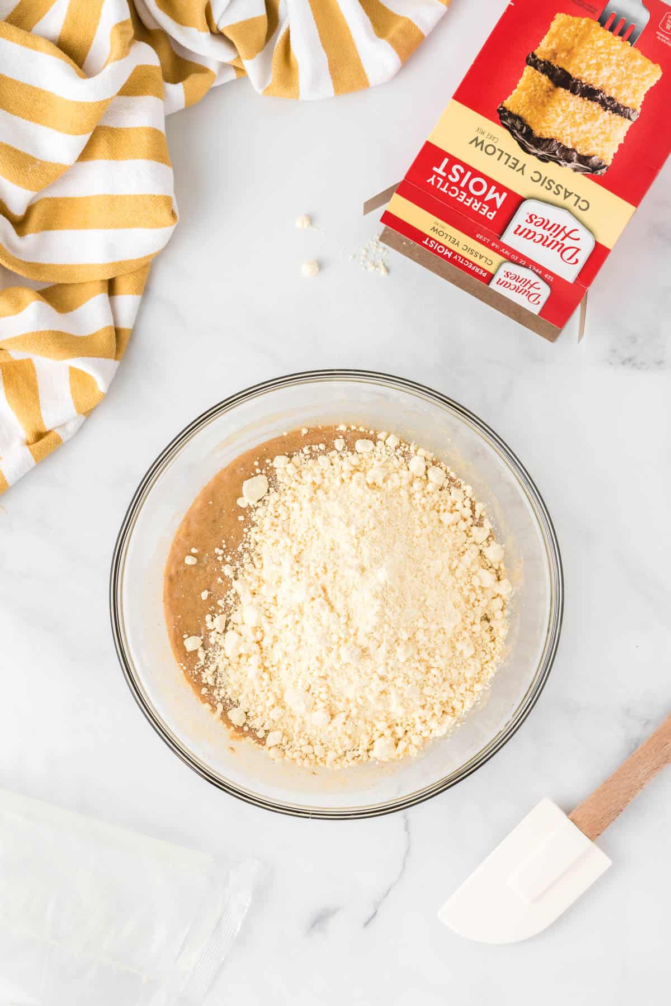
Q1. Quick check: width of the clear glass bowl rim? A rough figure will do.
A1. 27 centimetres

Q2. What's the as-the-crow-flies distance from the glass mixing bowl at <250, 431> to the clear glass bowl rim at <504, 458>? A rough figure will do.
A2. 15 centimetres

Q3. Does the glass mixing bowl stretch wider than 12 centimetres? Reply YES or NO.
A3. YES

